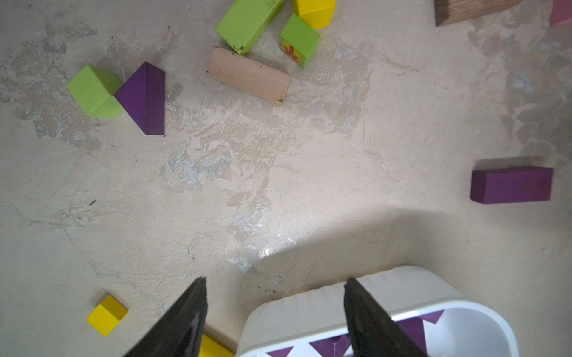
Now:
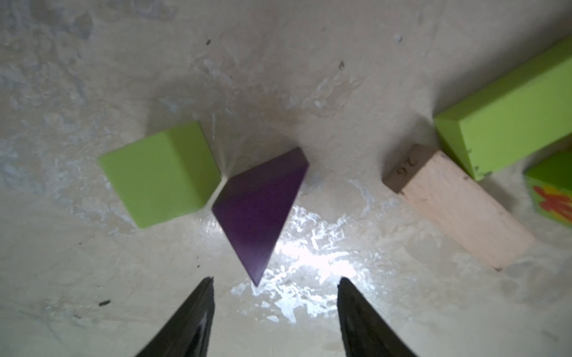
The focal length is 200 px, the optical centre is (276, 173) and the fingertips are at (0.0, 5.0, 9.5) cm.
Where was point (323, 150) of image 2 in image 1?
[176, 70]
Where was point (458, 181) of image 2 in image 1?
[230, 56]
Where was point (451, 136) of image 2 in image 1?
[223, 38]
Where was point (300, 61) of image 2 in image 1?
[151, 32]
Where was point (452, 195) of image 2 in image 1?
[232, 65]
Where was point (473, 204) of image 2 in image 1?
[244, 65]
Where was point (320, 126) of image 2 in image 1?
[170, 58]
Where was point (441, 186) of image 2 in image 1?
[223, 61]
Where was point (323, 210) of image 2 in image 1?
[189, 103]
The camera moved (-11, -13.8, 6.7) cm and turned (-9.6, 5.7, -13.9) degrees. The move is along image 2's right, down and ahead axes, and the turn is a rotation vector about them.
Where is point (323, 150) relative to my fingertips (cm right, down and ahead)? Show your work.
Same point in image 1: (176, 70)
Lens distortion: small
Without the rotation = (176, 70) rotated by (9.6, -5.7, 13.9) degrees = (173, -13)
Disparity in y = -13 - 150 = -163 px
Pixels from centre = -13 - 173 = -186 px
Depth = (focal length * move down - pixels from centre * move ahead) / disparity = (200 * (-13.8) - (-186) * 6.7) / (-163) = (-2760 - (-1246.2)) / (-163) = -1513.8 / (-163) = 9.3 cm
Right of the camera = (x - centre x) * depth / focal length = (323 - 276) * 9.3 / 200 = 2.2 cm
Down from the camera = (y - centre y) * depth / focal length = (150 - 173) * 9.3 / 200 = -1.1 cm
Offset = (right, down, depth) - fingertips = (2.2, -1.1, 9.3) - (0.0, 5.0, 9.5) = (2.2, -6.1, -0.2) cm
Between the fingers? no
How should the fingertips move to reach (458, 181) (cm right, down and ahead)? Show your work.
Same point in image 1: (230, 56)
Lens distortion: small
Without the rotation = (230, 56) rotated by (9.6, -5.7, 13.9) degrees = (240, -10)
Disparity in x = 240 - 458 = -218 px
Pixels from centre = 240 - 276 = -36 px
Depth = (focal length * move right - pixels from centre * move ahead) / disparity = (200 * (-11) - (-36) * 6.7) / (-218) = (-2200 - (-241.2)) / (-218) = -1958.8 / (-218) = 9.0 cm
Right of the camera = (x - centre x) * depth / focal length = (458 - 276) * 9.0 / 200 = 8.2 cm
Down from the camera = (y - centre y) * depth / focal length = (181 - 173) * 9.0 / 200 = 0.4 cm
Offset = (right, down, depth) - fingertips = (8.2, 0.4, 9.0) - (0.0, 5.0, 9.5) = (8.2, -4.6, -0.5) cm
Between the fingers? no
